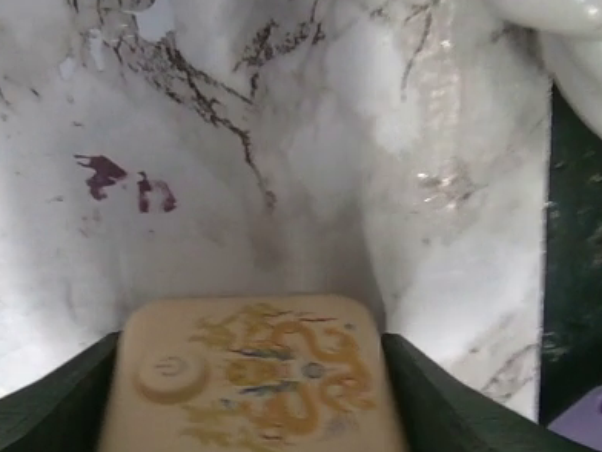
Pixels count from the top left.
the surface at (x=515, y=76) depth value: 123 millimetres
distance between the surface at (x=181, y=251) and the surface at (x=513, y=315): 85 millimetres
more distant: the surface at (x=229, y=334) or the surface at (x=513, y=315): the surface at (x=513, y=315)
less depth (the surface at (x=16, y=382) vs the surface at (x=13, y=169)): the surface at (x=13, y=169)
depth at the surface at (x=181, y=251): 136 millimetres
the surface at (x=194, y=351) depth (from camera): 118 millimetres
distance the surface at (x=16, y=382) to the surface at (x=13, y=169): 62 millimetres
